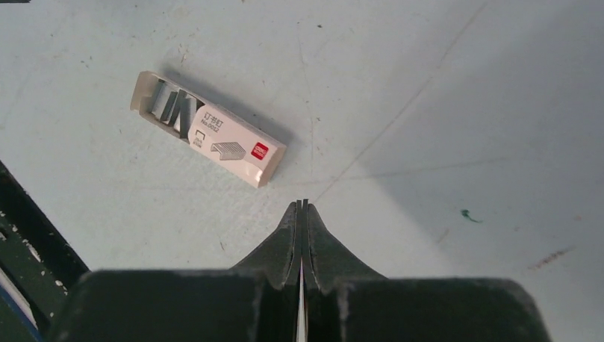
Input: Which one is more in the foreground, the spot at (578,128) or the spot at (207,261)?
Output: The spot at (578,128).
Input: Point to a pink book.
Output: Not in frame.
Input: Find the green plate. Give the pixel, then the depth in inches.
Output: Not in the image.
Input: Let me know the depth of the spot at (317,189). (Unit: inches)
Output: ~7.9 in.
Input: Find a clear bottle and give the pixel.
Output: Not visible.
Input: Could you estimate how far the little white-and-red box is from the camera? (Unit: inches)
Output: ~7.5 in.
